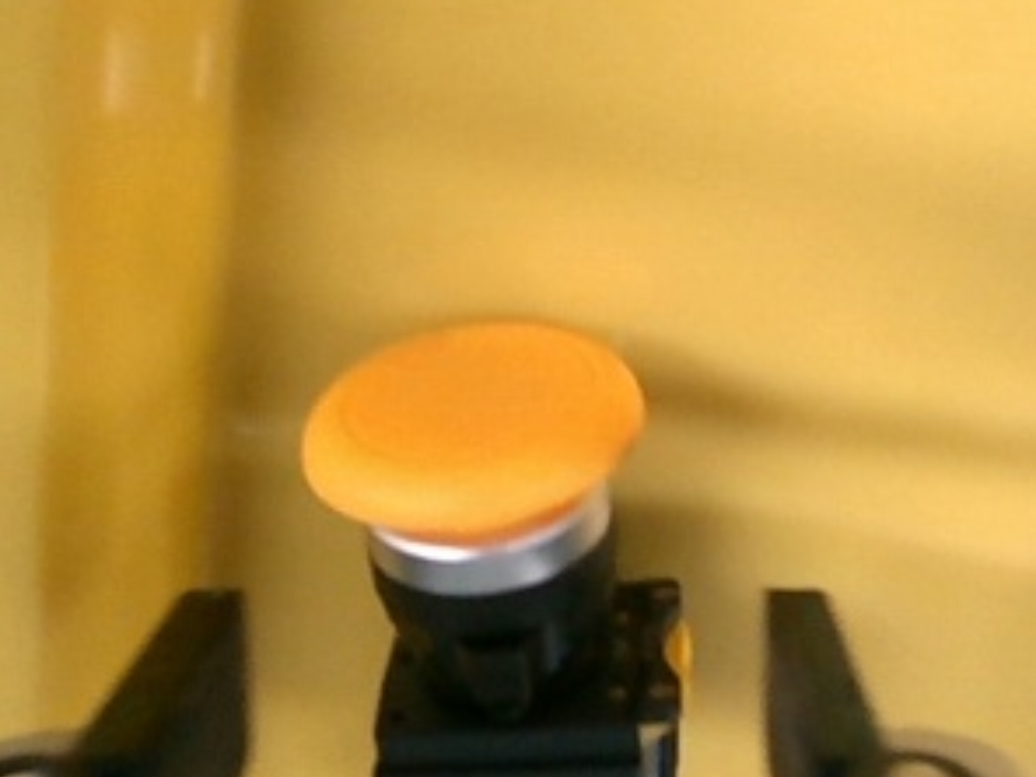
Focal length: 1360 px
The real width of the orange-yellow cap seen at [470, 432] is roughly 0.037 metres.
